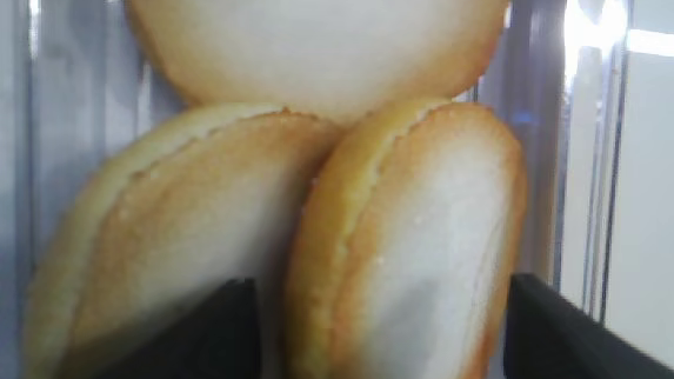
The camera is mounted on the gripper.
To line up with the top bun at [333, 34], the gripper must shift left.
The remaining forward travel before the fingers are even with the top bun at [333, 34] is 5 cm.
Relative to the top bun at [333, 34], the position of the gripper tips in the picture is lower.
